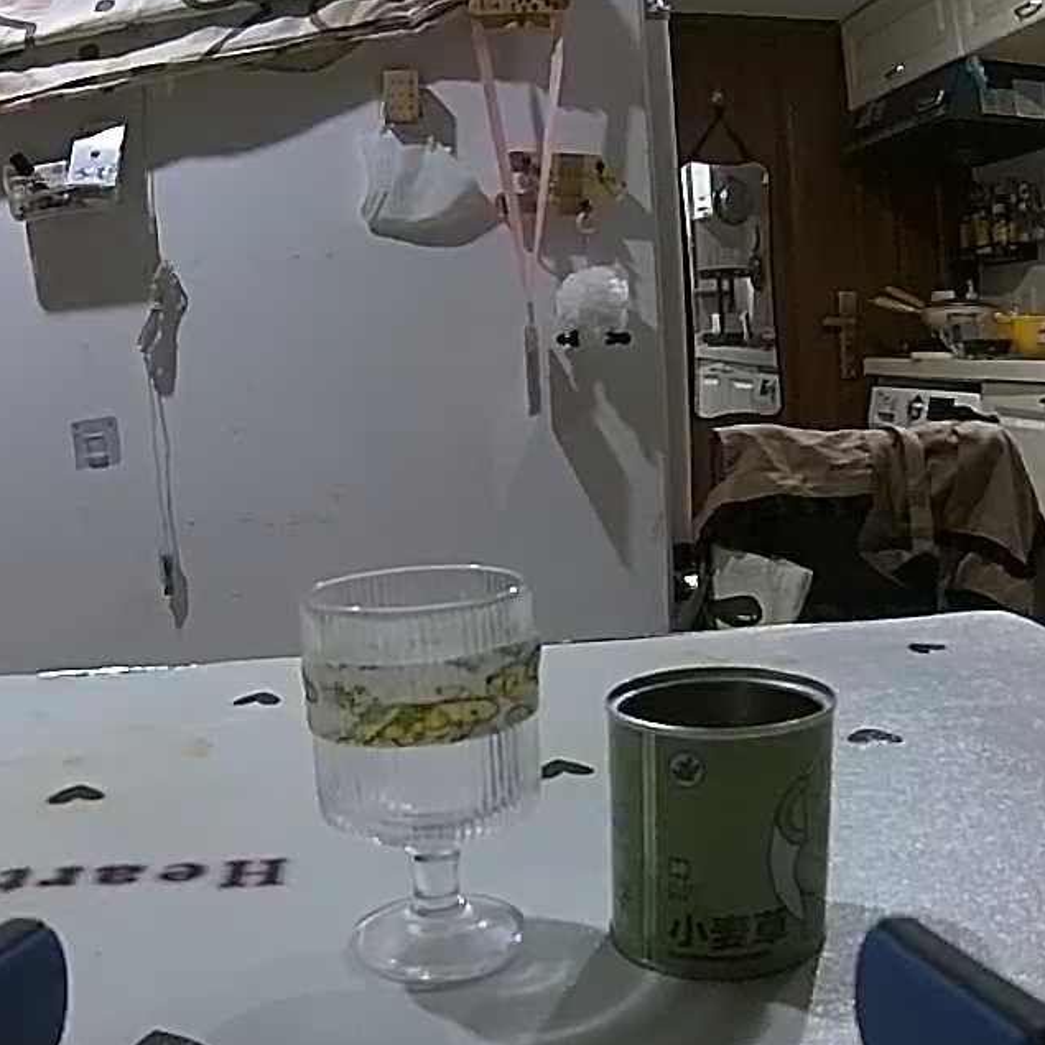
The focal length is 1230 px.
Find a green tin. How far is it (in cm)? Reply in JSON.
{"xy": [718, 825], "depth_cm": 34.6}
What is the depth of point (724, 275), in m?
3.36
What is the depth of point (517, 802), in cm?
36.3
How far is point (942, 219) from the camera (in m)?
3.34
